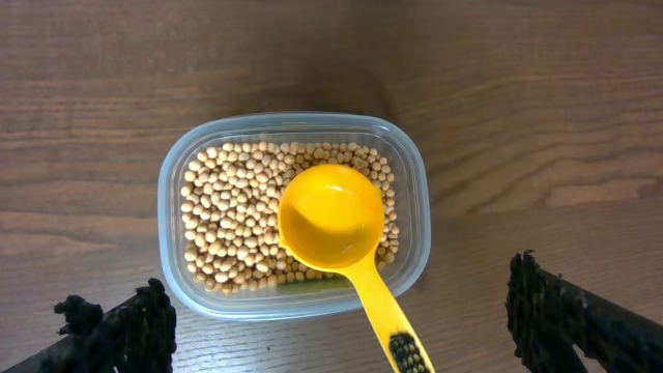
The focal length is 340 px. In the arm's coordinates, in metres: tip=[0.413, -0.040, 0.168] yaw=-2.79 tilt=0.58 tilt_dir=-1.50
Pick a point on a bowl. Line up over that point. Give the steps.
Bowl: at (314, 298)
Spot straight below the gripper: (295, 262)
Gap right in the picture ~ 0.012 m
Gap up in the picture ~ -0.020 m
Picture right, in the arm's axes = (cos(yaw), sin(yaw)) = (cos(-2.79), sin(-2.79)) = (-0.939, -0.344)
Picture up, in the arm's axes = (-sin(yaw), cos(yaw)) = (0.344, -0.939)
Move = gap right * picture right + gap up * picture up = 0.012 * (-0.939, -0.344) + (-0.020) * (0.344, -0.939) = (-0.018, 0.015) m
New position = tip + move = (0.413, -0.040) + (-0.018, 0.015) = (0.395, -0.025) m
Distance to move = sqrt((-0.018)**2 + 0.015**2) = 0.023 m
Lined up before moving (within 0.02 m)? 0.023 >= 0.02, so no
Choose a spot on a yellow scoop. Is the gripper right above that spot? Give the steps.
Yellow scoop: at (329, 207)
Spot straight below the gripper: (295, 262)
Gap right in the picture ~ 0.020 m
Gap up in the picture ~ 0.035 m
Picture right, in the arm's axes = (cos(yaw), sin(yaw)) = (cos(-2.79), sin(-2.79)) = (-0.939, -0.344)
Picture up, in the arm's axes = (-sin(yaw), cos(yaw)) = (0.344, -0.939)
Move = gap right * picture right + gap up * picture up = 0.020 * (-0.939, -0.344) + 0.035 * (0.344, -0.939) = (-0.007, -0.040) m
New position = tip + move = (0.413, -0.040) + (-0.007, -0.040) = (0.406, -0.080) m
Distance to move = sqrt((-0.007)**2 + (-0.040)**2) = 0.041 m
Lined up (within 0.02 m)? 0.041 >= 0.02, so no
